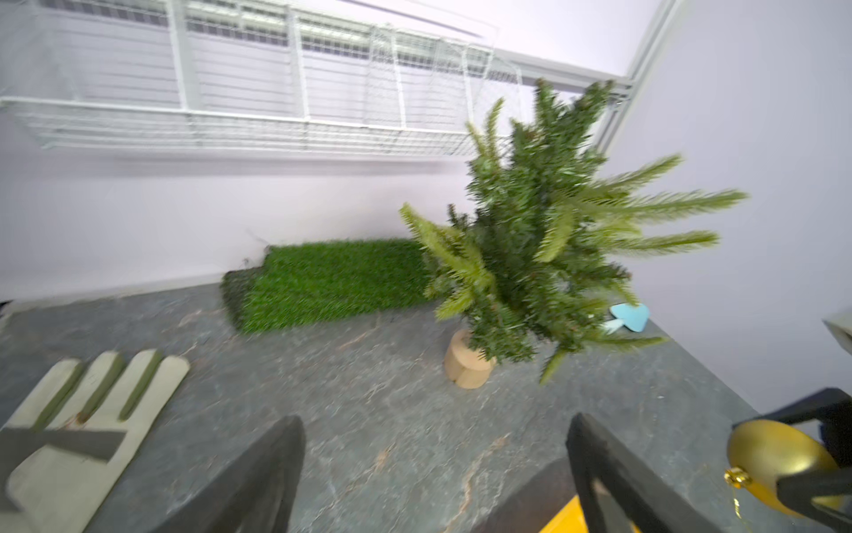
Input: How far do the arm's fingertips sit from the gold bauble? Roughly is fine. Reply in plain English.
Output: From the fingertips, the distance to the gold bauble comes to 26 centimetres.
